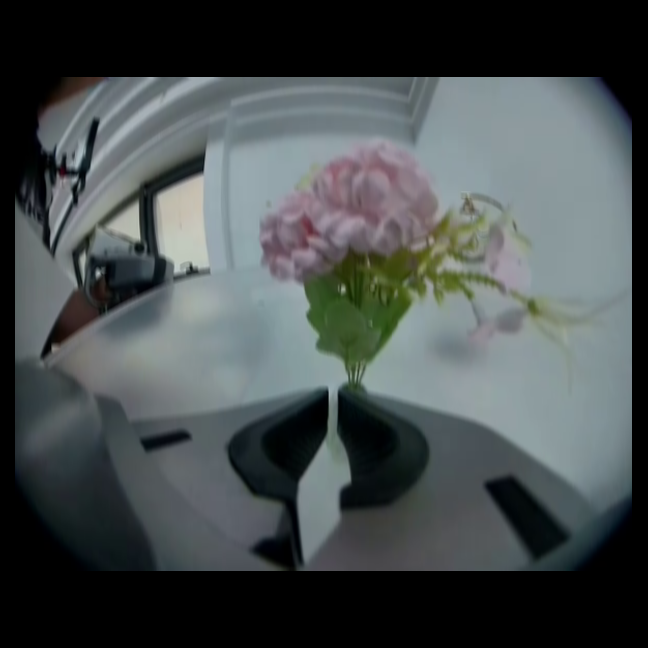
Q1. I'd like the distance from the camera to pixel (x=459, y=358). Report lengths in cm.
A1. 35.5 cm

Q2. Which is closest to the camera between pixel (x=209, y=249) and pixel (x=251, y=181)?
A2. Pixel (x=251, y=181)

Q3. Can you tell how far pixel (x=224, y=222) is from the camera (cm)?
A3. 60.6 cm

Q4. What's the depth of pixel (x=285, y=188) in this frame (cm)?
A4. 56.9 cm

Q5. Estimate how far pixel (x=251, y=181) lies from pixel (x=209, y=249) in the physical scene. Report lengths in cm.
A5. 39.5 cm

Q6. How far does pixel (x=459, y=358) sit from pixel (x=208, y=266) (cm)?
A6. 151.4 cm

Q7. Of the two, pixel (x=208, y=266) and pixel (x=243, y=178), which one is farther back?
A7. Pixel (x=208, y=266)

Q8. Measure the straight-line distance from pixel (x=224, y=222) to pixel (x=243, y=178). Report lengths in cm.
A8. 23.5 cm

